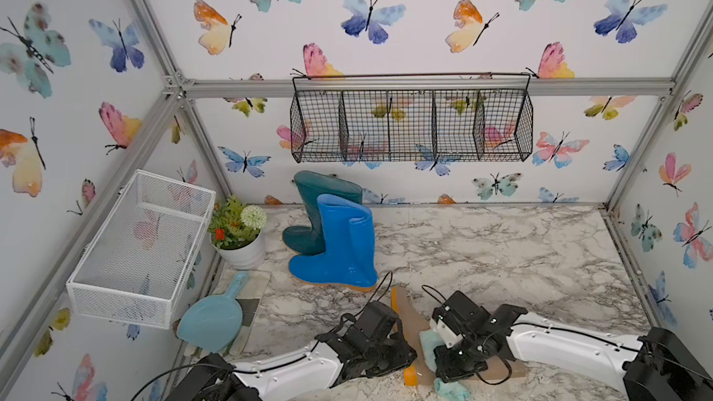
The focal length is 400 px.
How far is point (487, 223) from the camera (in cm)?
118.3
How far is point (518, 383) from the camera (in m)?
0.884
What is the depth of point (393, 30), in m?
0.875
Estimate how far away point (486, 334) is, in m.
0.635
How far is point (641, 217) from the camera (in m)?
1.129
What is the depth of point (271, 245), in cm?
113.5
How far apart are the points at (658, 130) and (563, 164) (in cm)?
24.0
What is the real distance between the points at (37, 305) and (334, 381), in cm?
43.1
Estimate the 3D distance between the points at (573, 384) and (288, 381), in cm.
65.9
